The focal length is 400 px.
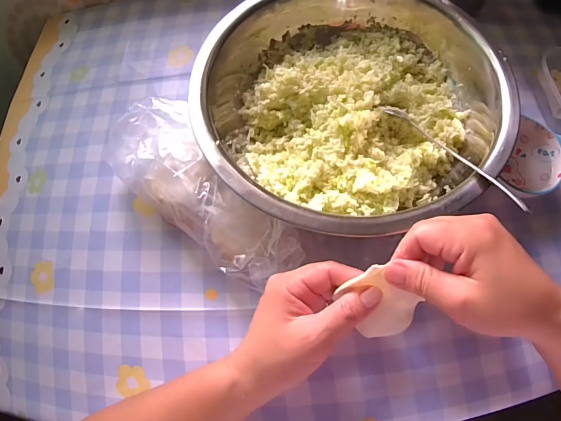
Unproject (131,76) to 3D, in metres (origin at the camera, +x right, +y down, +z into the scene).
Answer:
(-0.195, -0.157, 0.465)

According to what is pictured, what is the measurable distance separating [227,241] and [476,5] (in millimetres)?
444

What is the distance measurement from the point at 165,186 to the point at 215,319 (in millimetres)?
124

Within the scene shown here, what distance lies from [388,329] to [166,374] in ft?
0.652

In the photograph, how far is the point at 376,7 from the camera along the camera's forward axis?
1.361 feet

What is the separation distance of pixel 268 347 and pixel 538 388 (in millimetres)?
246

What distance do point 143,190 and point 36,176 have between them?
0.181 metres

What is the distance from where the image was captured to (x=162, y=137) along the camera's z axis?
37.1 centimetres

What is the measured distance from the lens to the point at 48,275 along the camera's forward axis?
14.88 inches

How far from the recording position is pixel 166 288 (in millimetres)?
364

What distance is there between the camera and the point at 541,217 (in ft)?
1.140

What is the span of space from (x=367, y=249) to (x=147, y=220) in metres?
0.216

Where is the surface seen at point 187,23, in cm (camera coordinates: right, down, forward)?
(-13.8, -24.6, 49.9)

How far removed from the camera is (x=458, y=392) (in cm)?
30.1

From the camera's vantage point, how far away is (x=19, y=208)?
16.31 inches

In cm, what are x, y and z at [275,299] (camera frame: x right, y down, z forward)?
(-0.5, 6.2, 27.9)

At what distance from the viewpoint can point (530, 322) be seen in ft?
0.678

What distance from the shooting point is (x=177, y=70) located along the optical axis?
461 mm
